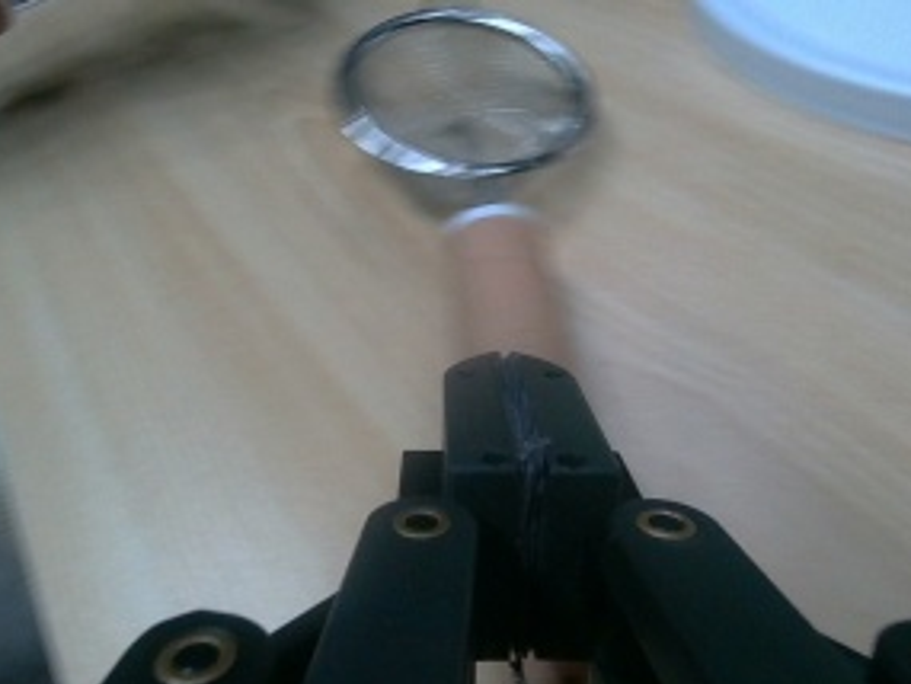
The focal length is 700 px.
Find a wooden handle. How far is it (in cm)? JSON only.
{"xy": [513, 321], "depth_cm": 15.3}
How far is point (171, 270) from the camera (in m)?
0.20
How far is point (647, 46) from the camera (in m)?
0.22
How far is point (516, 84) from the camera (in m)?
0.22
